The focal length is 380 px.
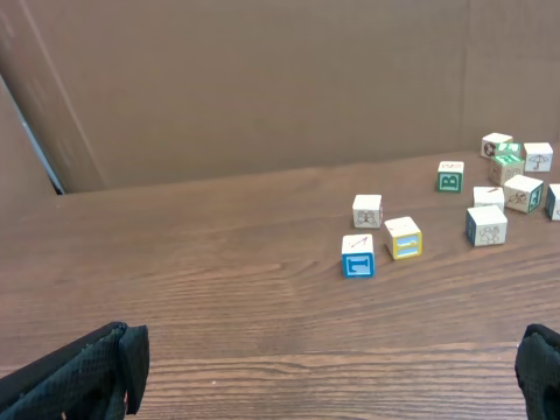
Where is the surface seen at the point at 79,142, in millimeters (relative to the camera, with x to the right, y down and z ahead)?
(-363, -123, 729)

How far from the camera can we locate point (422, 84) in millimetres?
544

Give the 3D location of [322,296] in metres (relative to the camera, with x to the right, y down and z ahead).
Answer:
(0.041, 0.082, 0.355)

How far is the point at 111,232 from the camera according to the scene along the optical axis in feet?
1.831

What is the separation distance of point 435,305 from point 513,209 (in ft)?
0.606

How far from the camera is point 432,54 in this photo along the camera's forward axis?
1.709 ft

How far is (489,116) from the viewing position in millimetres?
548

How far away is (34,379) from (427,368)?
0.263 metres

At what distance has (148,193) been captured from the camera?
0.665 meters

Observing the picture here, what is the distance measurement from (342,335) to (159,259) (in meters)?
0.258

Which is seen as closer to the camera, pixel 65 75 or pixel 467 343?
pixel 467 343

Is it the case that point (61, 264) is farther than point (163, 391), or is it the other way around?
point (61, 264)

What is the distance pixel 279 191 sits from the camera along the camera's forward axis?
573mm

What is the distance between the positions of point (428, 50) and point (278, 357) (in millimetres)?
458

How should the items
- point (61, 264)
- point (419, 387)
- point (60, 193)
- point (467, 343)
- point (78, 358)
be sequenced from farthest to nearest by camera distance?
point (60, 193)
point (61, 264)
point (467, 343)
point (419, 387)
point (78, 358)

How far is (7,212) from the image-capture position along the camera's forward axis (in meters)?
0.684

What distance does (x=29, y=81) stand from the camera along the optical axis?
687 mm

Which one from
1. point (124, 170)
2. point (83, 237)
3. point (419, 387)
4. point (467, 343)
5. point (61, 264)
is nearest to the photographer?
point (419, 387)

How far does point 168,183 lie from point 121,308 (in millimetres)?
326

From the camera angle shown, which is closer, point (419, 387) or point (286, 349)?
point (419, 387)

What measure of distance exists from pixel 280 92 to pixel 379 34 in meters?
0.170

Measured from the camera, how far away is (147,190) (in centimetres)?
67.6

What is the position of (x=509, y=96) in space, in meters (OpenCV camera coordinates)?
(0.340, -0.169, 0.529)
